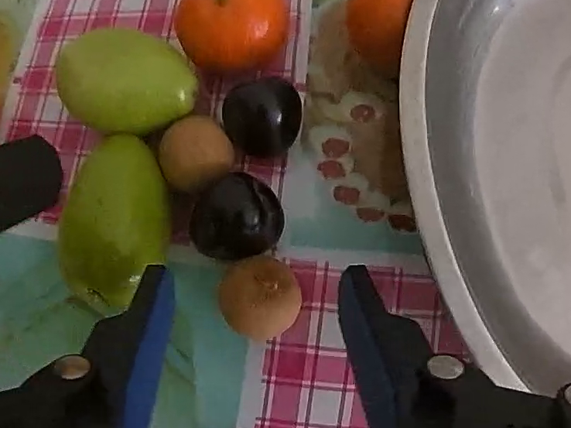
If you spun the picture half a turn, which of the small brown fruit at (260, 295) or the dark plum would sit higher in the frame?
The small brown fruit.
If you pan a magnifier upward starting at the photo's bottom edge, which of the dark plum or the small brown fruit at (260, 295) does it pass over first?
The small brown fruit.
